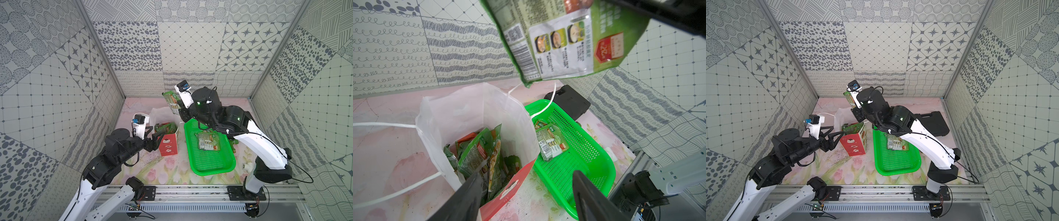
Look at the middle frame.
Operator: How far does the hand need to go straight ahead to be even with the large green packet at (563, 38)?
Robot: 86 mm in the pointing direction.
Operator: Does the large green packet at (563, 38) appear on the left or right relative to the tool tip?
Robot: Should be right.
